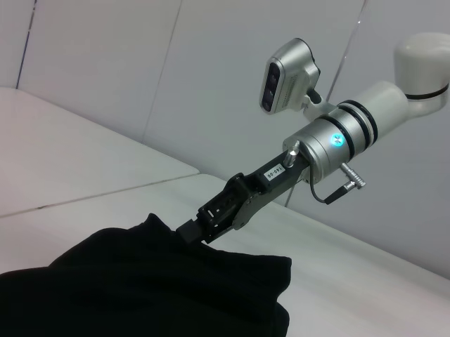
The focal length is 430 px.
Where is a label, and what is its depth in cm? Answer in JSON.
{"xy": [275, 171], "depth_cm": 42.8}
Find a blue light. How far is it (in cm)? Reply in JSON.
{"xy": [338, 140], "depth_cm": 44.3}
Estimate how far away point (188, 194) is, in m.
0.74
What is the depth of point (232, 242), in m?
0.60
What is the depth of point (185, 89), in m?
0.91
